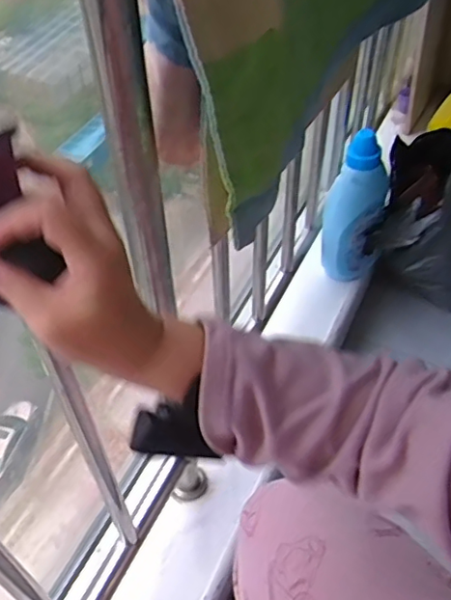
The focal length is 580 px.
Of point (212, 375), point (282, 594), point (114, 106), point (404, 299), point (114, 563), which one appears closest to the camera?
point (212, 375)

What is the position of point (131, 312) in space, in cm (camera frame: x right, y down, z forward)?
(-5.7, 0.7, 35.9)

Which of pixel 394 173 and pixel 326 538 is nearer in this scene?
pixel 326 538

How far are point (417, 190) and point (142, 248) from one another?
0.764 metres

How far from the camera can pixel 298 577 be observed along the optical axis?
1.995ft

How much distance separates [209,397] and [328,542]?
0.330 metres

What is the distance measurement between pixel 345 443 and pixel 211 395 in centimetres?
9.7

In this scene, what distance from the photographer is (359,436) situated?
15.38 inches

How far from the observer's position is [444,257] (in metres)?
1.138

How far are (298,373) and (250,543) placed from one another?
353 millimetres

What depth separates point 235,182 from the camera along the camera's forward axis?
41.9cm

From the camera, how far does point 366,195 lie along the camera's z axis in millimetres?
1034

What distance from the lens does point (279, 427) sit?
387mm

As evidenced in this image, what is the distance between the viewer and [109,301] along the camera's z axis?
0.344 metres

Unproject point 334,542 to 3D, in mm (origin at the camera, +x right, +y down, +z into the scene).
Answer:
(116, 257, 616)

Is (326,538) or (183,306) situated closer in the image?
(326,538)

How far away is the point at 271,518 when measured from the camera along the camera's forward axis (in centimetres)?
66.3

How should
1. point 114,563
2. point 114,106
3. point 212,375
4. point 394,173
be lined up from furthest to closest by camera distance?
point 394,173, point 114,563, point 114,106, point 212,375

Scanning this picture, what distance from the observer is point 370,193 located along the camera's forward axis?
1.037 m

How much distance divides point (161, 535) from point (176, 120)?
2.963 feet

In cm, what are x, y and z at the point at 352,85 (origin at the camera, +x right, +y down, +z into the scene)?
(22.0, -37.4, 102.0)

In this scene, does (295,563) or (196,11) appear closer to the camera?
(196,11)
